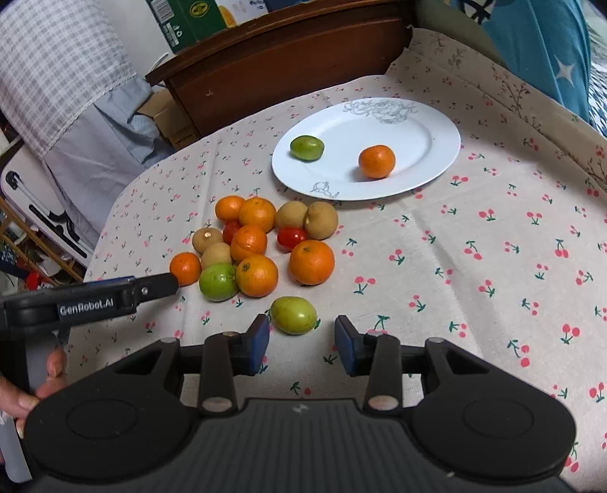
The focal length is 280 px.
Q: What's the front-to-back distance from the spot at [382, 165] to the spot at [265, 134], relative to the camera (meters)? Return JSON.
A: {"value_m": 0.155}
Q: Estimate depth: the spot at [306, 192]. Report lengths in meters. Return JSON.
A: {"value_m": 0.244}
Q: distance from camera to the spot at [313, 116] (meters)? Return JSON.
A: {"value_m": 0.340}
Q: Say which is nearer to the lens: the spot at [121, 126] or the spot at [383, 38]. Return JSON.
A: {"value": "spot at [383, 38]"}
Q: The spot at [313, 116] is how far from the spot at [382, 165] (meters)? Return JSON.
A: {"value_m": 0.166}
Q: From where this photo was taken, how far away is the spot at [406, 256] (meters)? Return JSON.
A: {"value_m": 0.188}
Q: how far the spot at [121, 126] from the spot at [406, 256]
Report lengths in meters. Return JSON.
A: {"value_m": 0.697}
